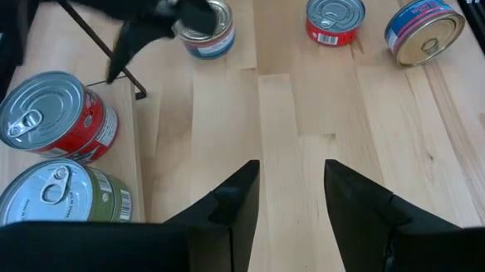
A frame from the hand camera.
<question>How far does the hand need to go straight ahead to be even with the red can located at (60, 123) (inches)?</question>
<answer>About 5.6in.</answer>
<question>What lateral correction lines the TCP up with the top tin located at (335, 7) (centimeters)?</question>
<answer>Right 8.7cm.</answer>
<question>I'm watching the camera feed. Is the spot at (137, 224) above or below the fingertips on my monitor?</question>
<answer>Below.</answer>
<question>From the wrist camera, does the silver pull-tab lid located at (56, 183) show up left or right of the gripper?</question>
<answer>Left.</answer>
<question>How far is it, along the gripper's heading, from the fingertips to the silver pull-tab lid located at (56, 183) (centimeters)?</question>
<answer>About 10.2cm.</answer>
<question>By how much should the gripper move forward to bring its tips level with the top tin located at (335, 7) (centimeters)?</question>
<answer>About 33.4cm.</answer>
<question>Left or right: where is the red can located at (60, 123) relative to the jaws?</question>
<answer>Left.</answer>
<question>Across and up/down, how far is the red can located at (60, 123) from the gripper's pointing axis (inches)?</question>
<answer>Left 8.3in and down 1.2in.</answer>
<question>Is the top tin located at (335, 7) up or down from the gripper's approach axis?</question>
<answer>Up.</answer>
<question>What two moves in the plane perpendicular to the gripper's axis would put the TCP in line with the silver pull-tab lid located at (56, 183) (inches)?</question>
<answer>Left 7.6in and down 2.8in.</answer>
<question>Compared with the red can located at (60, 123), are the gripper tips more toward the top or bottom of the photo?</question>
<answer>Bottom.</answer>
